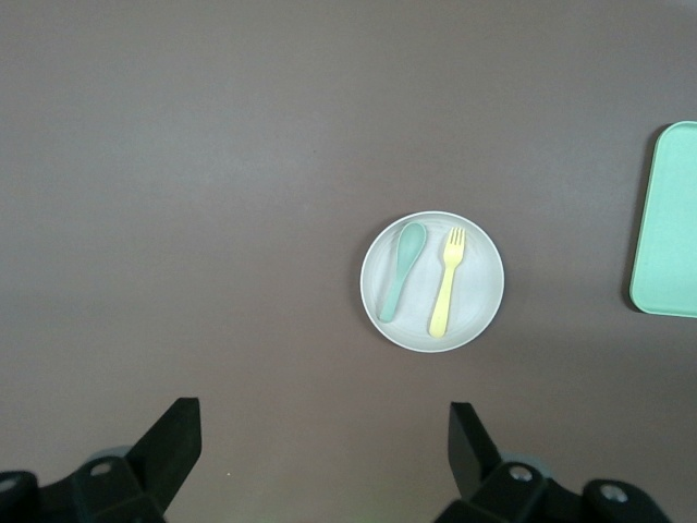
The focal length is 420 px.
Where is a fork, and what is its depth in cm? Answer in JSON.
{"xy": [453, 251], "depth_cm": 58.9}
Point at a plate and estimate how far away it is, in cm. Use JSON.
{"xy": [477, 286], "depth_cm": 60.6}
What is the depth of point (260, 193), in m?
0.599
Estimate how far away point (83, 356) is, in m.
0.636
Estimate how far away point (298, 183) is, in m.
0.596
